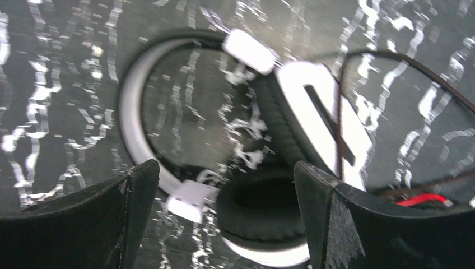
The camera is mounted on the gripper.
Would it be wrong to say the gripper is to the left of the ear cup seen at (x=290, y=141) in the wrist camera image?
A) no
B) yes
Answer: A
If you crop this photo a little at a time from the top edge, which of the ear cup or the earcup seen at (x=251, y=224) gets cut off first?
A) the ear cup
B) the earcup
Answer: A
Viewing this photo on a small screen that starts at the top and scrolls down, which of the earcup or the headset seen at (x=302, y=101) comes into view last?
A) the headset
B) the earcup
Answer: B
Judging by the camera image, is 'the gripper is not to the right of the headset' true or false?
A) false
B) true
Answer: B
